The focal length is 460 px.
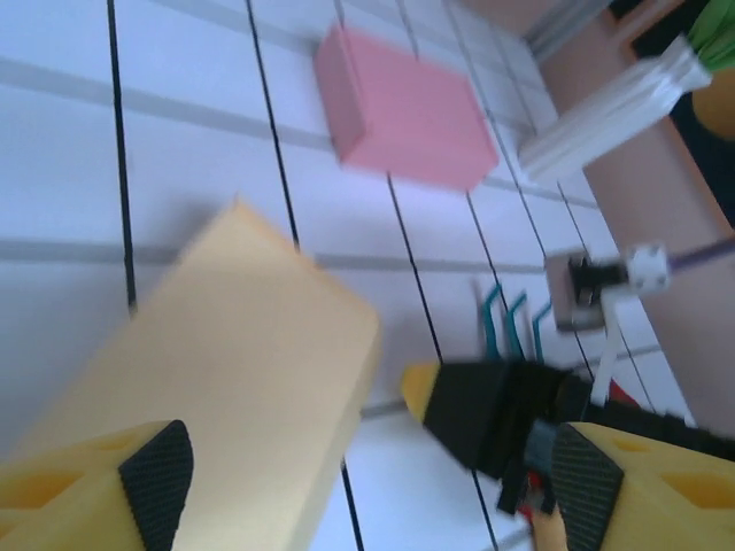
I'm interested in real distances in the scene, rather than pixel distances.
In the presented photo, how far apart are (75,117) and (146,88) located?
5.0 cm

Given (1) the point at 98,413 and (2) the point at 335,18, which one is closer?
(1) the point at 98,413

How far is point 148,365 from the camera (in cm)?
18.4

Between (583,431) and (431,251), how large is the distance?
11.47 inches

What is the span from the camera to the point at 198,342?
198 mm

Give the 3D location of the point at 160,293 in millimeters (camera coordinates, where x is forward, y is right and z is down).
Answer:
(197, -89, 7)

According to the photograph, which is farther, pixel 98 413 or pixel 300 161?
pixel 300 161

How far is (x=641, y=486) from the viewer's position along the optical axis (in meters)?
0.066

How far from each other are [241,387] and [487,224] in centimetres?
30.9

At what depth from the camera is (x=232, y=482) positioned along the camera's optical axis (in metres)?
0.185

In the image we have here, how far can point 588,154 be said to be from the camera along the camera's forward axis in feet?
1.610

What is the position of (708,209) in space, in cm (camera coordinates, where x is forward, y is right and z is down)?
(56.5, 43.1, -8.6)

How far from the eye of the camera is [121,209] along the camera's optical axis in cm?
23.6

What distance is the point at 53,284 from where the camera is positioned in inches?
8.05

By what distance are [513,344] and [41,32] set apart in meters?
0.379

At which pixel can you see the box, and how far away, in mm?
(218, 369), 198 mm

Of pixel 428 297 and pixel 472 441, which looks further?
pixel 428 297

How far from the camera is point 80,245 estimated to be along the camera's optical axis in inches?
8.58
